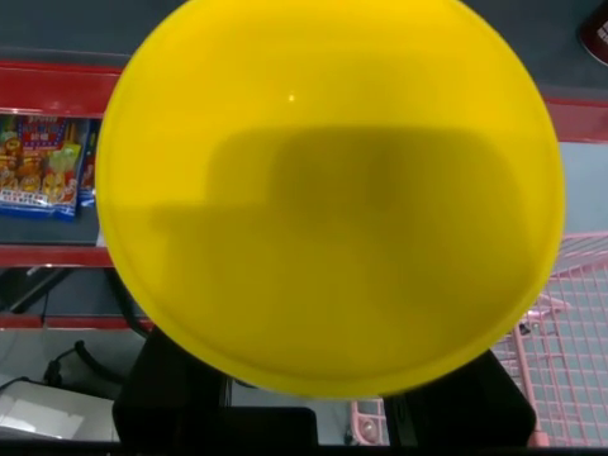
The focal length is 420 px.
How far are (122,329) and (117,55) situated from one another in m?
0.88

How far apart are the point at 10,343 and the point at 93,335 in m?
0.20

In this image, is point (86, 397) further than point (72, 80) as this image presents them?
Yes

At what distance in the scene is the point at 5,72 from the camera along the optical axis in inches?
11.36

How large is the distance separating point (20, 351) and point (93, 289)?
0.799ft

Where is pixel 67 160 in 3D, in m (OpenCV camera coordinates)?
(-0.402, -0.115, 0.676)

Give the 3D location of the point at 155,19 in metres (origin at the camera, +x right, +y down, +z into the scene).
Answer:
(-0.121, -0.169, 0.329)

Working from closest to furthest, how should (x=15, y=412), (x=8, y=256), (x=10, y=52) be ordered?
(x=10, y=52) < (x=8, y=256) < (x=15, y=412)

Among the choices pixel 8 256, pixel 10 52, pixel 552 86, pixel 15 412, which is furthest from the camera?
pixel 15 412

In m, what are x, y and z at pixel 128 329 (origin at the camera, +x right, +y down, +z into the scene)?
(-0.458, 0.268, 1.052)

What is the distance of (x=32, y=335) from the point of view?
1015 millimetres

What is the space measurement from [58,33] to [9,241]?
47.6cm

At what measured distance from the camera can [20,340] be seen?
1.00m

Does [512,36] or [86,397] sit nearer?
[512,36]

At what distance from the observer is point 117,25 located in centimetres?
31.9

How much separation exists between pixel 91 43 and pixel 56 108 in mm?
58

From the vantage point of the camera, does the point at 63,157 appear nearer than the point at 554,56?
No

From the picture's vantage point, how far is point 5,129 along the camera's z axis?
26.36 inches

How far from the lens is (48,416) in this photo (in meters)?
0.83

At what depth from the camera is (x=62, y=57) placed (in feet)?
0.98

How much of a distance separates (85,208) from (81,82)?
1.411ft

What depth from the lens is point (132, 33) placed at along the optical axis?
318mm

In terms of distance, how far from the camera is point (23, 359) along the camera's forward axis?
1003 mm
